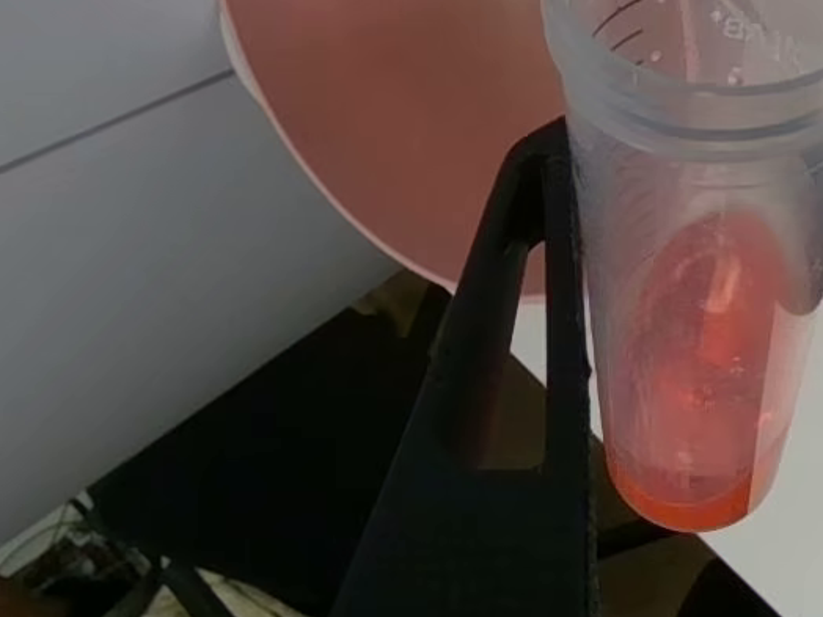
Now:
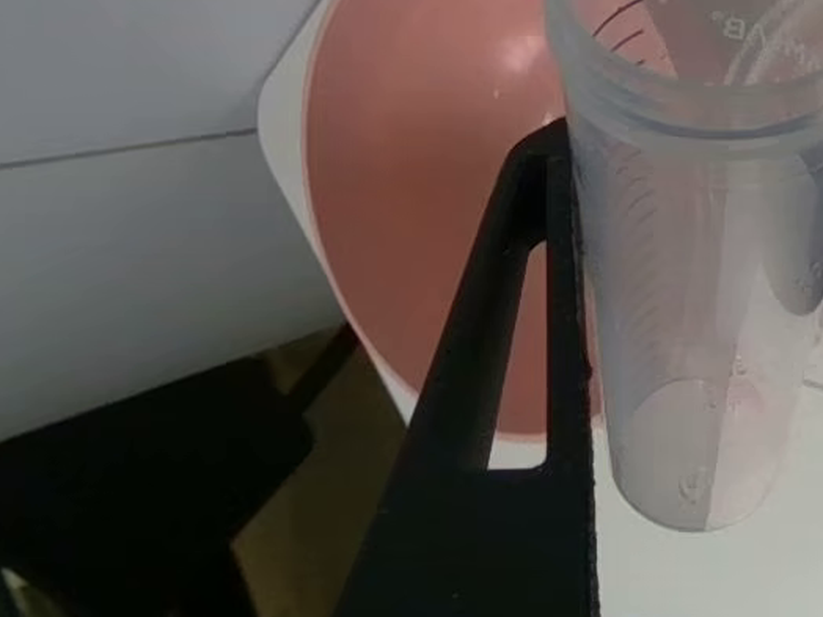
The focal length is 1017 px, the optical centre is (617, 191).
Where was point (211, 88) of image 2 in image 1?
[164, 31]
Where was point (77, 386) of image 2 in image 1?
[179, 382]
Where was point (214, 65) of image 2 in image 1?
[155, 3]
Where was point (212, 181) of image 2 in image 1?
[215, 134]
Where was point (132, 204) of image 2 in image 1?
[140, 181]
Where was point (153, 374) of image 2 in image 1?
[251, 350]
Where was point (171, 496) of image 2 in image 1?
[327, 461]
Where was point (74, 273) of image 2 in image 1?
[115, 269]
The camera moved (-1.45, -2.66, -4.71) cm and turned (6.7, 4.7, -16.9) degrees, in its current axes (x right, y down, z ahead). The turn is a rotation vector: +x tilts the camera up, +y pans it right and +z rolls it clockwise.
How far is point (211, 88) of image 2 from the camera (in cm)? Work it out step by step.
In image 1: (164, 31)
Lens distortion: small
Without the rotation = (164, 31) rotated by (-6.7, -4.7, 16.9) degrees = (122, 7)
Disparity in x = 122 − 211 = -89 px
Pixels from centre = 122 − 617 = -495 px
Depth = (focal length × move right − pixels from centre × move ahead) / disparity = (1017 × (-1.45) − (-495) × (-4.71)) / (-89) = (-1474.65 − 2331.45) / (-89) = -3806.1 / (-89) = 42.8 cm
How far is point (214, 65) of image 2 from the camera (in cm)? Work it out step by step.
In image 1: (155, 3)
Lens distortion: small
Without the rotation = (155, 3) rotated by (-6.7, -4.7, 16.9) degrees = (123, -22)
Disparity in x = 123 − 214 = -91 px
Pixels from centre = 123 − 617 = -494 px
Depth = (focal length × move right − pixels from centre × move ahead) / disparity = (1017 × (-1.45) − (-494) × (-4.71)) / (-91) = (-1474.65 − 2326.74) / (-91) = -3801.39 / (-91) = 41.8 cm
